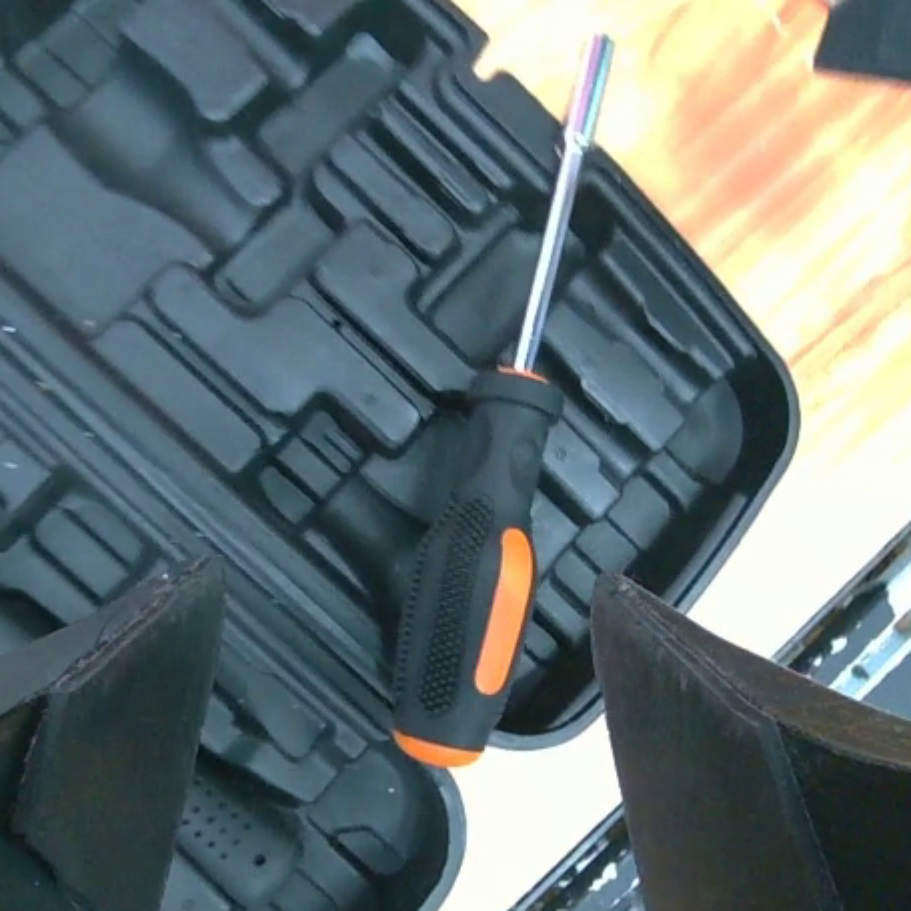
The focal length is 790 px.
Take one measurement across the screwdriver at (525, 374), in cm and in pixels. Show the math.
Real span: about 19.9 cm
Edges: (428, 764), (608, 41)
Span in pixels = sqrt((608 - 428)^2 + (764 - 41)^2) = 745 px
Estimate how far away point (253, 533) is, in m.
0.200
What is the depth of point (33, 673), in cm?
8.8
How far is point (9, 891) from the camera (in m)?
0.073
